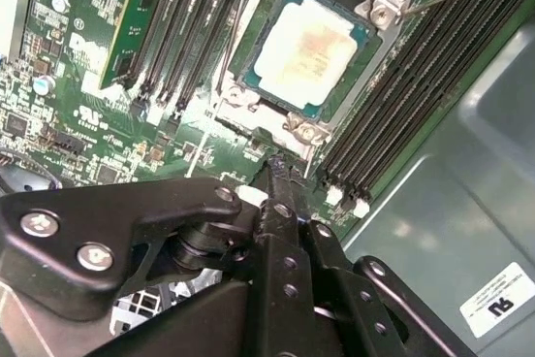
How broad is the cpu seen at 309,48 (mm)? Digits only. 43
